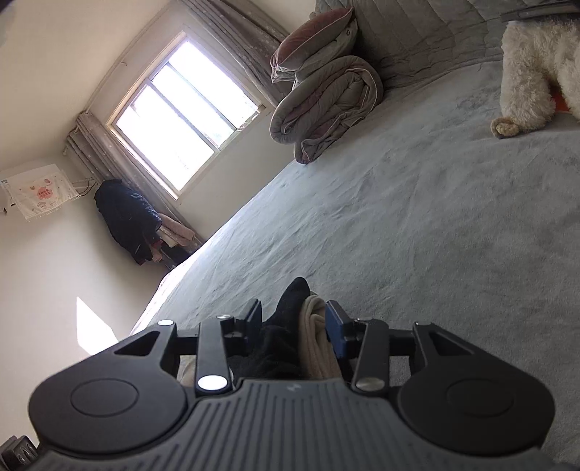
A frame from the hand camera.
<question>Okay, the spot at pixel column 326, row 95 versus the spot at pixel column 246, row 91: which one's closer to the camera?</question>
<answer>spot at pixel column 326, row 95</answer>
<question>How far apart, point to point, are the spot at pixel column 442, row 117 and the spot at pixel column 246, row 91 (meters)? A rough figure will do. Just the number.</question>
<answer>2.5</answer>
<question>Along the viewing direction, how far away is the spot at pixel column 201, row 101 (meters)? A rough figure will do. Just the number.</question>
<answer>2.5</answer>
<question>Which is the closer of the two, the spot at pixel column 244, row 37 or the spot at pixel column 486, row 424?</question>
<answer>spot at pixel column 486, row 424</answer>
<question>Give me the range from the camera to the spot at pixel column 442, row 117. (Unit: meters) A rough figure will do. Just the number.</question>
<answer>0.4</answer>
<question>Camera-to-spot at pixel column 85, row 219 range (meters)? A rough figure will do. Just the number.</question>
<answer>2.2</answer>
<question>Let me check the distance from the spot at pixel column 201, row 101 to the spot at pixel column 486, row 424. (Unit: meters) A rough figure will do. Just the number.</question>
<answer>3.0</answer>
